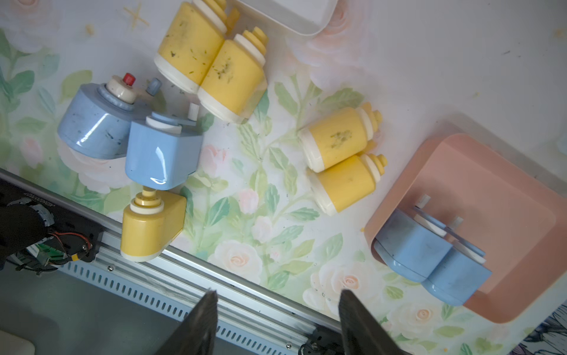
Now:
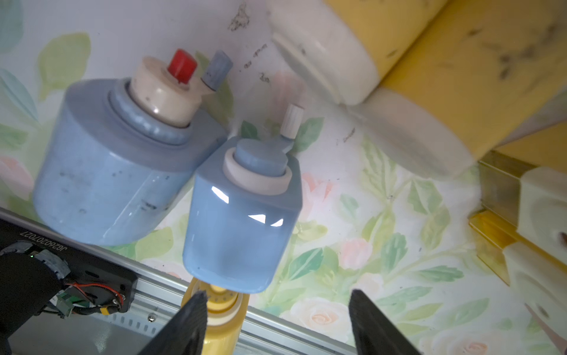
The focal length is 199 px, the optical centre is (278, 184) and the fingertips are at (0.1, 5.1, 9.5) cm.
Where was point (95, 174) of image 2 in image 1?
[87, 114]
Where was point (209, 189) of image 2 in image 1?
[135, 125]
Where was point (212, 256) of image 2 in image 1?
[138, 160]
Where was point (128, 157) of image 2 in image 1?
[100, 106]
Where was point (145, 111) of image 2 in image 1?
[112, 94]
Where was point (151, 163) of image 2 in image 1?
[111, 112]
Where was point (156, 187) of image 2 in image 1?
[113, 124]
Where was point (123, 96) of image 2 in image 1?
[101, 84]
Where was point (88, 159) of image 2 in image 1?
[85, 107]
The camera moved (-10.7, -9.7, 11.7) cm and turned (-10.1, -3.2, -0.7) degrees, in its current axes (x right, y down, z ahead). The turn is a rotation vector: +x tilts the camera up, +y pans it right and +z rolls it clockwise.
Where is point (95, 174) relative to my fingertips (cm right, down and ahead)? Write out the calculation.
Same point in image 1: (87, 114)
Lens distortion: small, but non-square pixels can throw off triangulation
Estimated depth ≈ 7.9 cm
Right of the camera = (x - centre x) * depth / focal length = (95 - 278) * 7.9 / 199 = -7.3 cm
Down from the camera = (y - centre y) * depth / focal length = (174 - 184) * 7.9 / 199 = -0.4 cm
Offset = (right, down, depth) - fingertips = (-7.3, -0.4, 7.9) - (0.1, 5.1, 9.5) = (-7.4, -5.5, -1.6) cm
Would closing now pinch that exact spot? no
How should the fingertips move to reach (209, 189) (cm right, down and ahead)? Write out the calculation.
Same point in image 1: (135, 125)
Lens distortion: small, but non-square pixels can throw off triangulation
Estimated depth ≈ 9.0 cm
Right of the camera = (x - centre x) * depth / focal length = (209 - 278) * 9.0 / 199 = -3.1 cm
Down from the camera = (y - centre y) * depth / focal length = (189 - 184) * 9.0 / 199 = 0.2 cm
Offset = (right, down, depth) - fingertips = (-3.1, 0.2, 9.0) - (0.1, 5.1, 9.5) = (-3.2, -4.9, -0.5) cm
Would closing now pinch that exact spot? no
